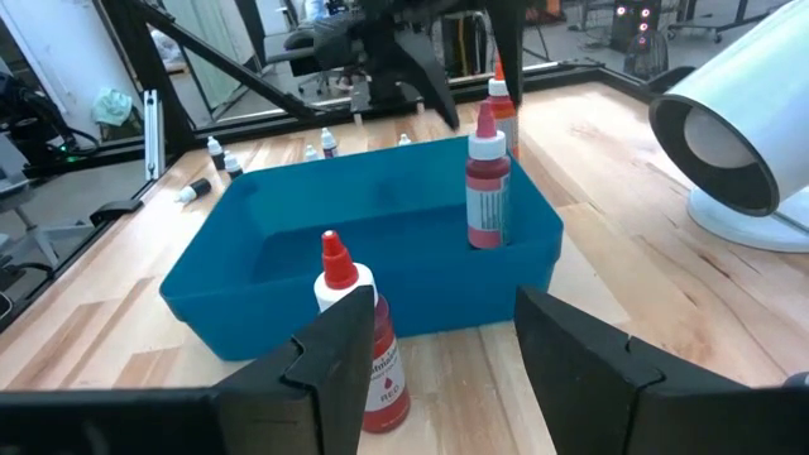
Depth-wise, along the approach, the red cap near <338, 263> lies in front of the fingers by 2.2 inches.
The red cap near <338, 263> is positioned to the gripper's left.
